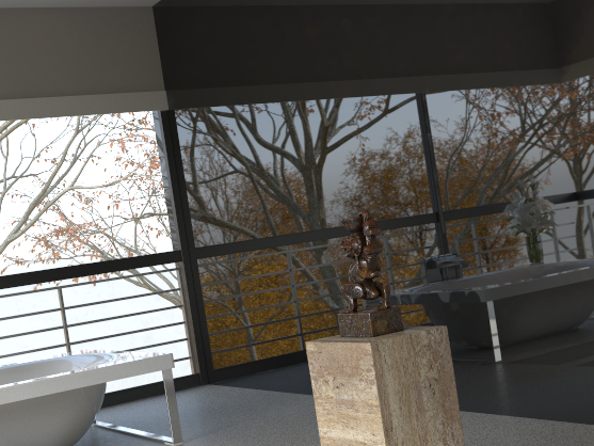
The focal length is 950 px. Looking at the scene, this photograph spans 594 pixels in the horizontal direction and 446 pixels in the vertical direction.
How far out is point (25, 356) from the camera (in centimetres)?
815

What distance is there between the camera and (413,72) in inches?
199

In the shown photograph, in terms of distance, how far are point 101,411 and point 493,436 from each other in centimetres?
333

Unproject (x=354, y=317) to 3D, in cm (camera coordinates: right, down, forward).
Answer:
(17, 29, 288)

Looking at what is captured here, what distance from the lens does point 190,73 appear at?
23.1 feet

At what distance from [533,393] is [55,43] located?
4304 mm

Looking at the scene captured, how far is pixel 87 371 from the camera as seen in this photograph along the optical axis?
4.88 metres

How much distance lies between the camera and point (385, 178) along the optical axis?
5331mm

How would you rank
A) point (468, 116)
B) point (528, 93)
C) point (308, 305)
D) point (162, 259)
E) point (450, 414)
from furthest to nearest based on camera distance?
point (162, 259)
point (308, 305)
point (468, 116)
point (528, 93)
point (450, 414)

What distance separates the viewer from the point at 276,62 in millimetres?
6086

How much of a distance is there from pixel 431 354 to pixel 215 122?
4270 mm

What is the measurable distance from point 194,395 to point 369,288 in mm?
4262

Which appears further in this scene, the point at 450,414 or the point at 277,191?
the point at 277,191

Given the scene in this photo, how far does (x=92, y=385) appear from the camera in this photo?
514 centimetres

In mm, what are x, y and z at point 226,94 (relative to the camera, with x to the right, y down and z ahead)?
(-495, -897, 6640)

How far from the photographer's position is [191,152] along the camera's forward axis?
7.17 metres

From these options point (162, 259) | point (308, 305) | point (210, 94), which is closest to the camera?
point (308, 305)

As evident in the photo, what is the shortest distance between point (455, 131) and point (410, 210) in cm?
55

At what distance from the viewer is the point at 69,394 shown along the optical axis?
16.5 feet

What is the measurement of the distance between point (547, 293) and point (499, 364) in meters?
0.50

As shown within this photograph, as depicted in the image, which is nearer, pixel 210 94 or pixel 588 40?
pixel 588 40

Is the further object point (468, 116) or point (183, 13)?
point (183, 13)

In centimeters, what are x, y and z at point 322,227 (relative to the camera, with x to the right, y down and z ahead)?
(15, 3, 588)
